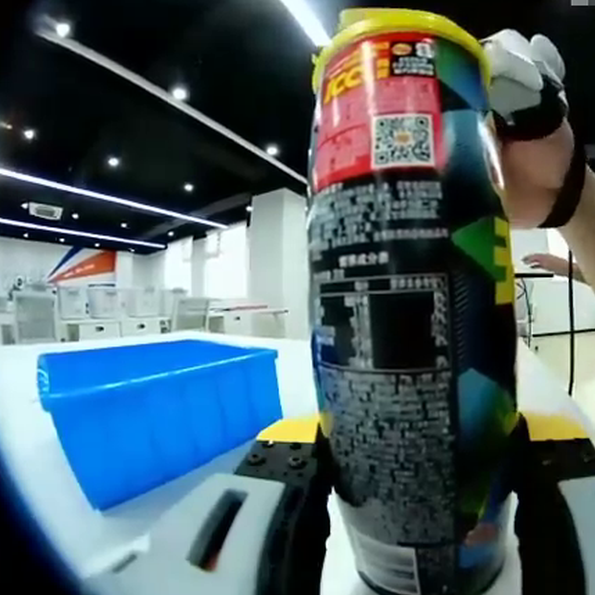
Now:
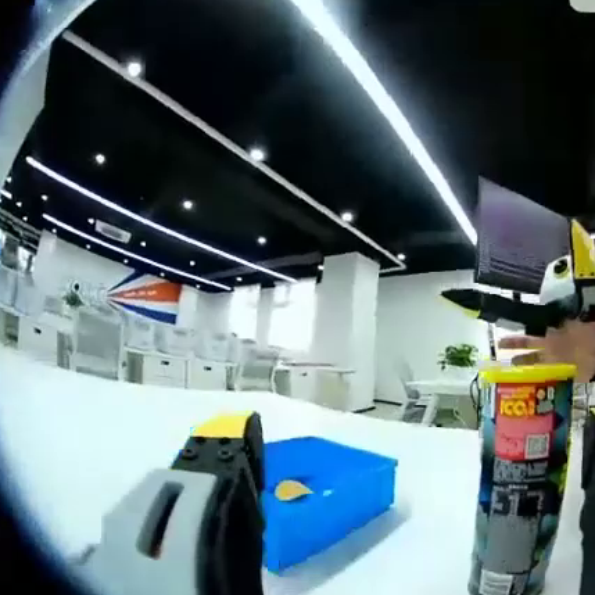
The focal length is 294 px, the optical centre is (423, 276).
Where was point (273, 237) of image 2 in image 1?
[201, 183]
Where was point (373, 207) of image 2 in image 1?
[298, 136]
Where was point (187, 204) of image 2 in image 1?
[113, 161]
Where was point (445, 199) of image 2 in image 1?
hidden
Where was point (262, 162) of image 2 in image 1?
[184, 102]
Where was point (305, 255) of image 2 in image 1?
[234, 198]
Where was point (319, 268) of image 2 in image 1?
[248, 209]
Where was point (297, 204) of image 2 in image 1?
[222, 143]
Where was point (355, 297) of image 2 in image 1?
[285, 235]
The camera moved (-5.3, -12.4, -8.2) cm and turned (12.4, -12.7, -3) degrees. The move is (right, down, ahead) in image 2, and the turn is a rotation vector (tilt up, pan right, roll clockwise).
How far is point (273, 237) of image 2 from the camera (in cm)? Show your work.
Same point in image 1: (201, 183)
Lens distortion: too large to triangulate
Depth ≈ 435.8 cm
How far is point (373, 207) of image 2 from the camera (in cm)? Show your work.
Same point in image 1: (298, 136)
Lens distortion: too large to triangulate
Depth ≈ 365.0 cm
